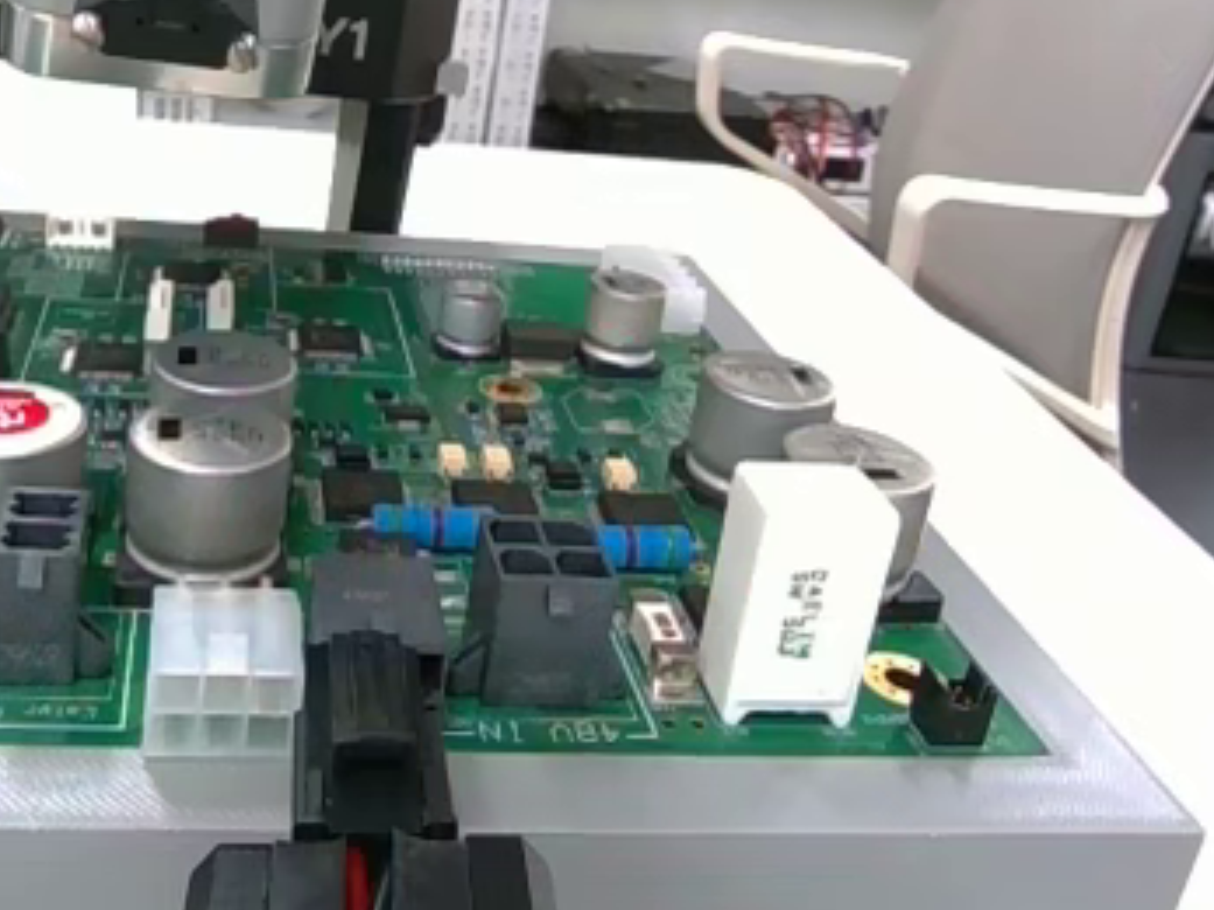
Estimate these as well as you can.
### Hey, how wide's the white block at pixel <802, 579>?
about 0.018 meters

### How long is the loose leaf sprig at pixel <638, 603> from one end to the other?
can't see any loose leaf sprig

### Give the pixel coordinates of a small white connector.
<225, 680>

